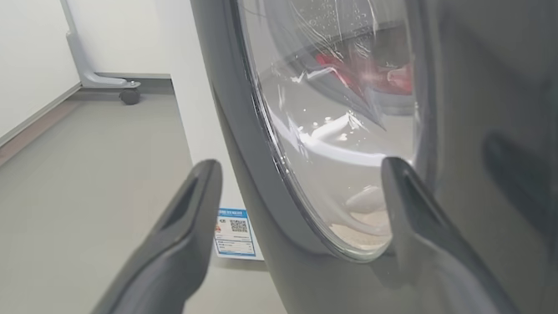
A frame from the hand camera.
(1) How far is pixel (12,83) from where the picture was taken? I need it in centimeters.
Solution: 97.4
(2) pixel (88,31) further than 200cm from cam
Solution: no
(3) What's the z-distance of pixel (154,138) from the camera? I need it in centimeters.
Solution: 102.4
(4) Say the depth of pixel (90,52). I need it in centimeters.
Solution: 113.4
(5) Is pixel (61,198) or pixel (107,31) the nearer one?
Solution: pixel (61,198)
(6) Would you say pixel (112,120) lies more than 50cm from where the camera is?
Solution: yes
